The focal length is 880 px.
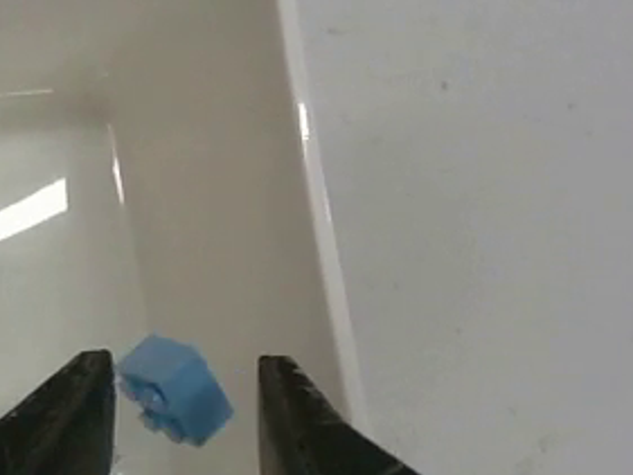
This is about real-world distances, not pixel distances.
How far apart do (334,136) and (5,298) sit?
123 millimetres

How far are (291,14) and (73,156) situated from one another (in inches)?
3.75

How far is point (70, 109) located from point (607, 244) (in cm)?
21.4

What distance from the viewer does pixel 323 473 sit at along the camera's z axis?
0.092m

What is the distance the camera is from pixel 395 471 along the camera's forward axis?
0.095 meters

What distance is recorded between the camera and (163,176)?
237 millimetres

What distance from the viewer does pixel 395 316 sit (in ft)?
0.993

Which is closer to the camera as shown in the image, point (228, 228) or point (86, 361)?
point (86, 361)

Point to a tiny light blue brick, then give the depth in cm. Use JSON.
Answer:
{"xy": [176, 392], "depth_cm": 15.5}

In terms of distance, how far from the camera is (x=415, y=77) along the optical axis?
0.321 m

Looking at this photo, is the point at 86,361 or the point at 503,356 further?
the point at 503,356

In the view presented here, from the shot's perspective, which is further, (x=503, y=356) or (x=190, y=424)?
(x=503, y=356)

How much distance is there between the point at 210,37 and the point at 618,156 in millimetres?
216

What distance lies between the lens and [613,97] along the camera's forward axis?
368 mm

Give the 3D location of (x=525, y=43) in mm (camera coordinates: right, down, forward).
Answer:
(79, -74, 349)

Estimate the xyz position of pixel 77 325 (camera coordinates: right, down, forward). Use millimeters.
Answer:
(-68, 25, 246)

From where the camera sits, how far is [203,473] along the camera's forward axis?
0.791 feet

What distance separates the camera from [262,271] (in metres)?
0.201
